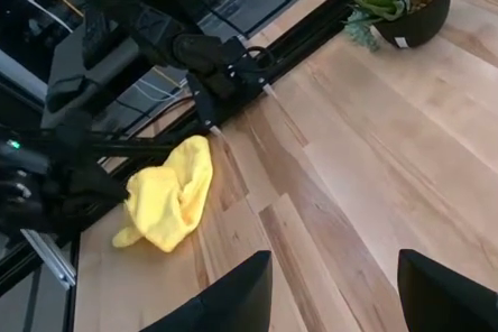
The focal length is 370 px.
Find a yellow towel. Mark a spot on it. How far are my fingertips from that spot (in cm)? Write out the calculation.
Where the fingertips would meet: at (339, 265), depth ≈ 10.9 cm
Yellow towel: at (167, 188), depth ≈ 51.4 cm
Forward = object depth - fingertip depth = 51.4 - 10.9 = 40.5 cm
Right of the fingertips ≈ -20.4 cm
Down from the fingertips ≈ -3.9 cm
Total distance = √(forward² + right² + down²) = √(40.5² + (-20.4)² + (-3.9)²) = 45.5 cm
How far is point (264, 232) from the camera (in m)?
0.424
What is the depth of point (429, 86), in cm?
42.0
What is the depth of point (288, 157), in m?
0.472
